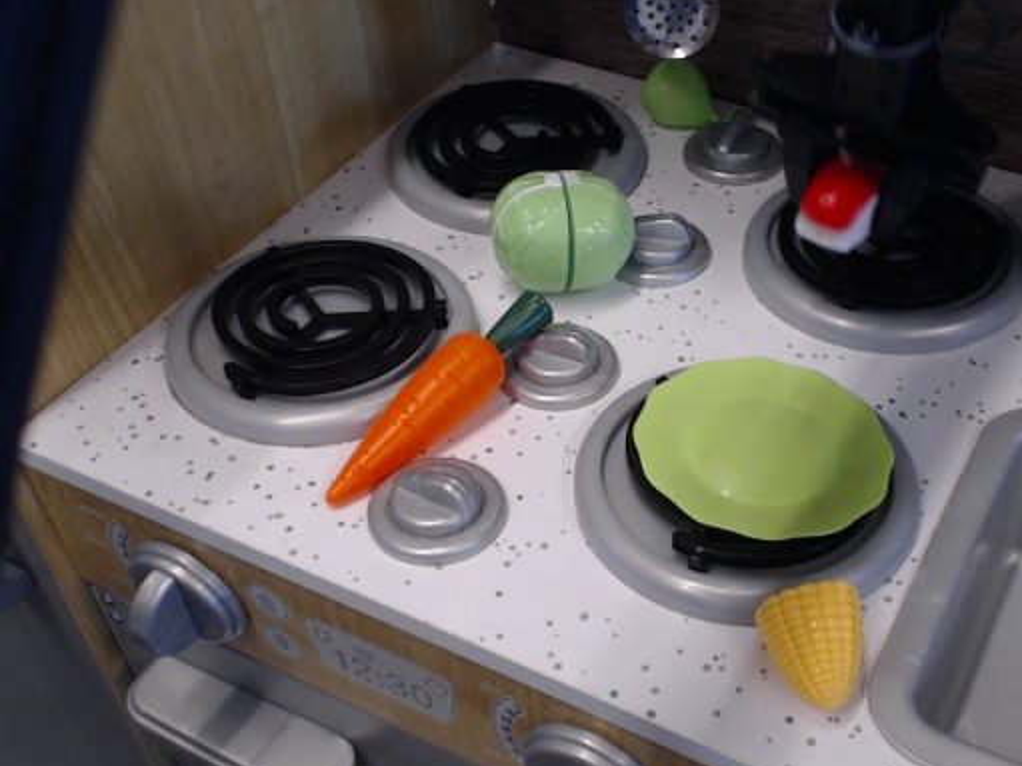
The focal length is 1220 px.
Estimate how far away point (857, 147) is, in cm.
49.5
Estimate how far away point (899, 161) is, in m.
0.49
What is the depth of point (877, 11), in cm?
42.6
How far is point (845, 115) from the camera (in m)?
0.47
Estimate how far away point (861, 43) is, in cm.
42.9
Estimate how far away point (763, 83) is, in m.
0.49
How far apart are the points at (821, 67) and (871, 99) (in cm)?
3.3
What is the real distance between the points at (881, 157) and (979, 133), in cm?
4.2
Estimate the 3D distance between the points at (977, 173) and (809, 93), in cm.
7.3
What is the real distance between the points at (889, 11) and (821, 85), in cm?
5.9
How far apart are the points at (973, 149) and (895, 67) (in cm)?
4.7
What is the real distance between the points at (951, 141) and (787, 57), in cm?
7.4
